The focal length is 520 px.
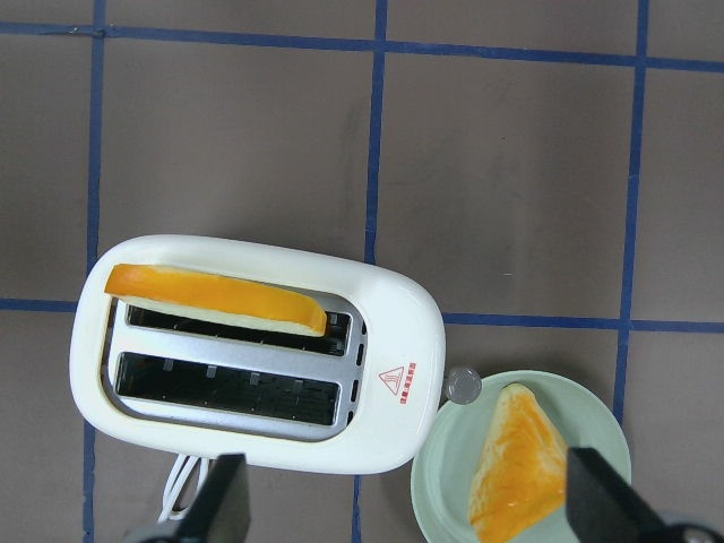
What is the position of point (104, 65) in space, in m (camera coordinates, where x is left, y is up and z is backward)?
(0.229, 0.176, -0.452)

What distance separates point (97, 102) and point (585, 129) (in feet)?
1.43

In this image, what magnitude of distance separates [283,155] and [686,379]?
1.413ft

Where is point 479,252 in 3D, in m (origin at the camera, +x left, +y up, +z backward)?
(-0.101, 0.014, -0.479)

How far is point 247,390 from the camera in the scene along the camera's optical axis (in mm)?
347

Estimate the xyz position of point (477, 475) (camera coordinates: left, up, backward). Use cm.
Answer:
(-9.6, -18.4, -46.2)

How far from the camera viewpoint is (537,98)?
0.47 meters

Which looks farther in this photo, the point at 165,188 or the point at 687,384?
the point at 687,384

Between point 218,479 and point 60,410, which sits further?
point 60,410

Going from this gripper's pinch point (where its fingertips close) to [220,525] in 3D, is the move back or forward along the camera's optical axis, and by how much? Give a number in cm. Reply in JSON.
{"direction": "back", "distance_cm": 4.2}

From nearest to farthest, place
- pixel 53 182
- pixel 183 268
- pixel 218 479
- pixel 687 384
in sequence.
pixel 218 479, pixel 183 268, pixel 53 182, pixel 687 384

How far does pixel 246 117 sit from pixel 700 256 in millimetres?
438

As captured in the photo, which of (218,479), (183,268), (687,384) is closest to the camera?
(218,479)

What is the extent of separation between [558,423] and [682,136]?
0.953 feet

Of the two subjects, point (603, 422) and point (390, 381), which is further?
point (603, 422)

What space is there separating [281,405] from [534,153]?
31.6 cm

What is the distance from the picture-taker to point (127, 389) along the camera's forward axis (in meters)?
0.32

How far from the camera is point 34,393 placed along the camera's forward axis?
0.47 meters

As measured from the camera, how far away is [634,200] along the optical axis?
48.3 centimetres

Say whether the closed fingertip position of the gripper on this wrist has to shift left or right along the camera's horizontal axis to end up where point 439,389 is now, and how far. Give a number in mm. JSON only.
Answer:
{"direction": "right", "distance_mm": 32}

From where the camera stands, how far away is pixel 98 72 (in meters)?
0.45

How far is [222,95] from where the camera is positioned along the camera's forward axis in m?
0.46

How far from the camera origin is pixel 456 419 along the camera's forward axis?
18.91 inches

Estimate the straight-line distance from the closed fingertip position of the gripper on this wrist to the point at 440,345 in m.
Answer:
0.16

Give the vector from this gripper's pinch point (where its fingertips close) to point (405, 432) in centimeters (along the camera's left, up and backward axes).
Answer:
(-1.1, -3.8, -15.3)

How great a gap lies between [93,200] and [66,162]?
0.04m

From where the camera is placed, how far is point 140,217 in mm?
461
